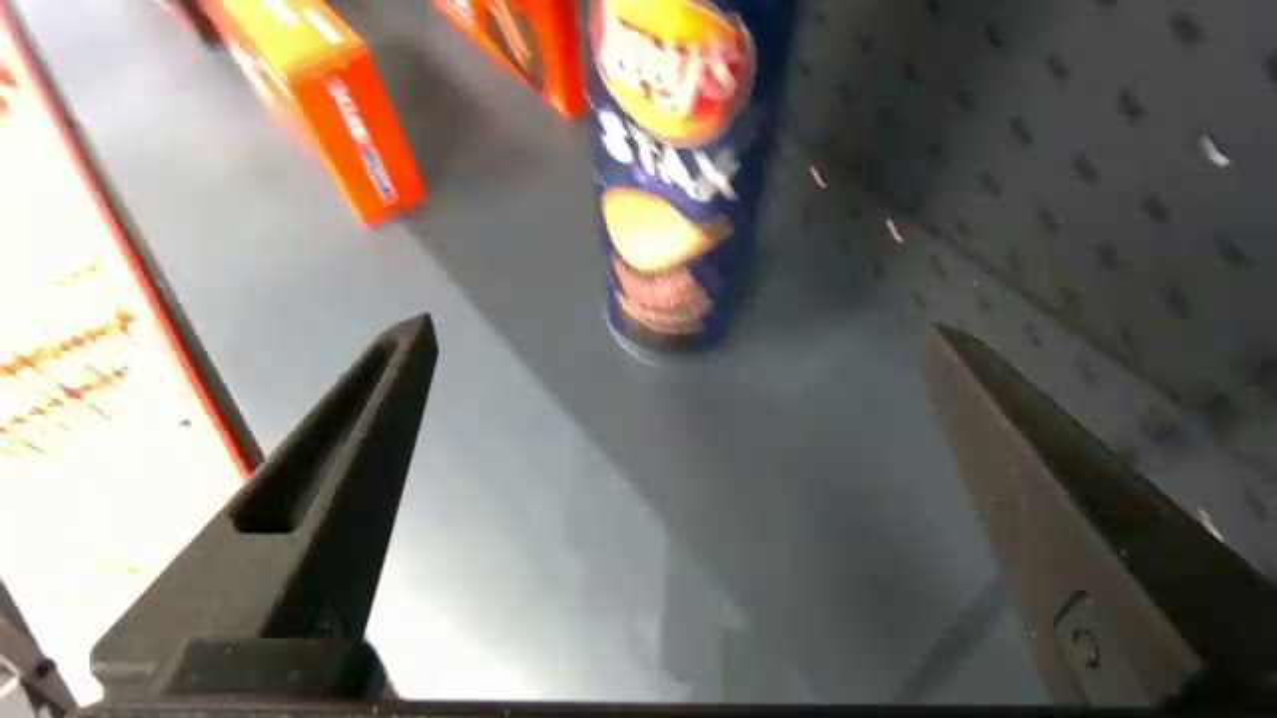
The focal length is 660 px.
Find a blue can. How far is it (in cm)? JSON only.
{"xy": [685, 52], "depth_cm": 19.3}
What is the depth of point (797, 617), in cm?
27.7
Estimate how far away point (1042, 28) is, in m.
0.223
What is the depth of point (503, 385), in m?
0.334
